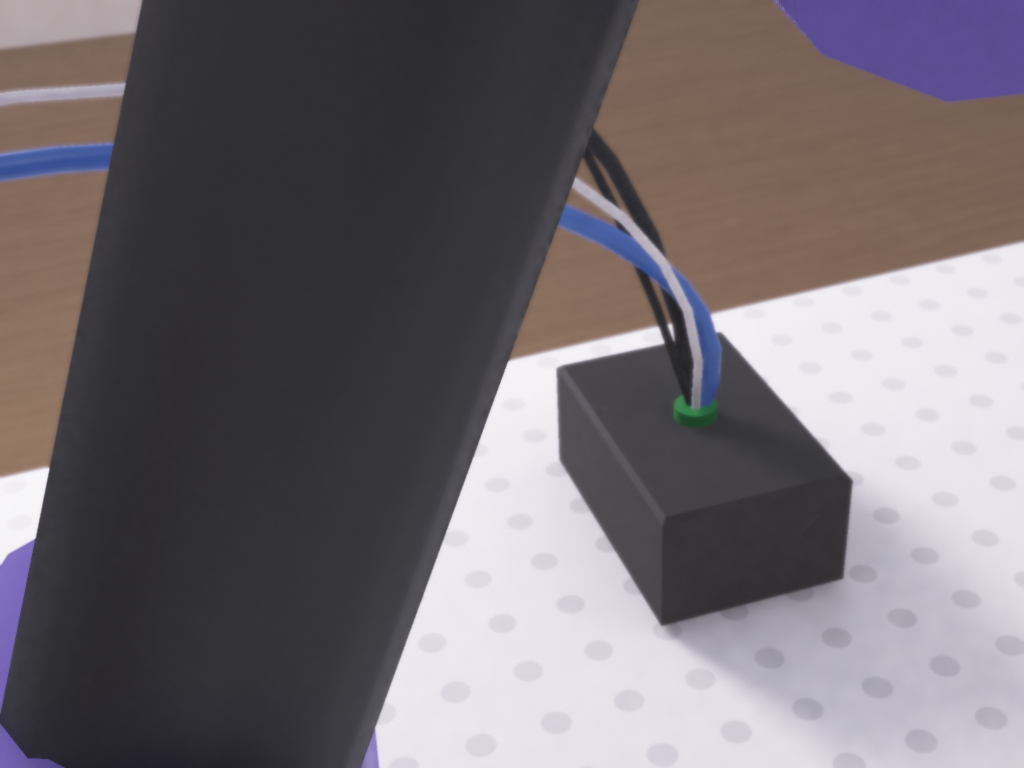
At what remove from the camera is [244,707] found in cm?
23.7

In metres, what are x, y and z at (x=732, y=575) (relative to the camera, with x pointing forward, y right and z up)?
(0.523, 0.076, -0.066)

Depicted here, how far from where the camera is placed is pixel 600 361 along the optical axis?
58.5 centimetres

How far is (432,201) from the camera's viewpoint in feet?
0.644

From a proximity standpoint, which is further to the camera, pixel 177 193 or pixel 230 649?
pixel 230 649

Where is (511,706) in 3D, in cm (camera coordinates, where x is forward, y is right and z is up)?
(49.8, 0.0, -10.6)

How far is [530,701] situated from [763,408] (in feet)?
0.458

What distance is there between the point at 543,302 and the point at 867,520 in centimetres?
143.8

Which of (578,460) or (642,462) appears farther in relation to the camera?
(578,460)

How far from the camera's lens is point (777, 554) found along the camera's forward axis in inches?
20.65

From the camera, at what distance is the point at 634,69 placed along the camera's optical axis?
2683mm

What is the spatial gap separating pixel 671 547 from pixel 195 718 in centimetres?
28.9

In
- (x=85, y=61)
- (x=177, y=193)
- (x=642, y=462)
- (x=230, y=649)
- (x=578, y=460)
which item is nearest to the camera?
(x=177, y=193)

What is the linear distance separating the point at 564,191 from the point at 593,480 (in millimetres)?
356

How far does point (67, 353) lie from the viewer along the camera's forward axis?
1.941 m

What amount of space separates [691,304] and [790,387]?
0.137 m

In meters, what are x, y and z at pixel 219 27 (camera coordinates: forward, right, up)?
(0.189, -0.037, 0.045)

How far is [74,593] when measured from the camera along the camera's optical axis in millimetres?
235

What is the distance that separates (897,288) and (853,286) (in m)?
0.020

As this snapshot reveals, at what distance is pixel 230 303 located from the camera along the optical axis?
0.202 meters

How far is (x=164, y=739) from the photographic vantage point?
24.0 cm

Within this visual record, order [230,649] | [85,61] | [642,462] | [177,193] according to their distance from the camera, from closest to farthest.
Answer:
[177,193] → [230,649] → [642,462] → [85,61]
